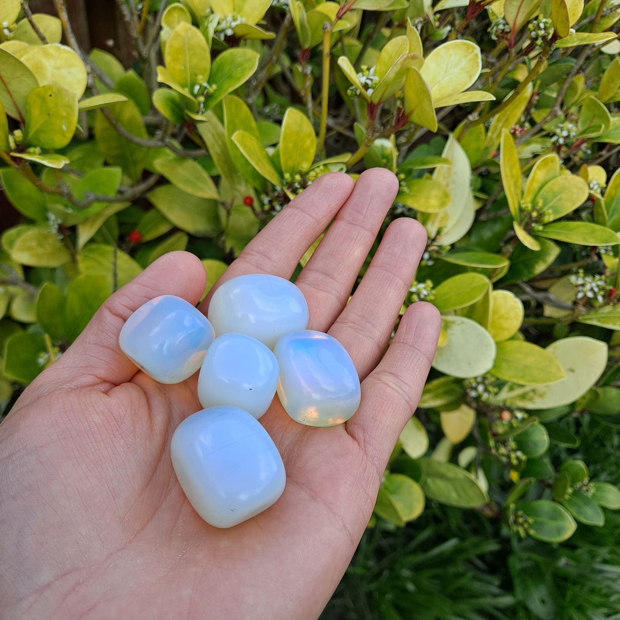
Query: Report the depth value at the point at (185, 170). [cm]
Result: 34.2 centimetres.
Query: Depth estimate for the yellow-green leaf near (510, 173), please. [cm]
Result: 31.9 centimetres.
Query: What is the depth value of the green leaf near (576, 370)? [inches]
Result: 13.9 inches.
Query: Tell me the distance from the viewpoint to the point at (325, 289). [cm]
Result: 34.1 centimetres.
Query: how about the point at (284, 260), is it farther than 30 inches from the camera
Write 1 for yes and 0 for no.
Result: 0
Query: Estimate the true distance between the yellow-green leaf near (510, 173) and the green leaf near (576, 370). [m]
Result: 0.106 metres.
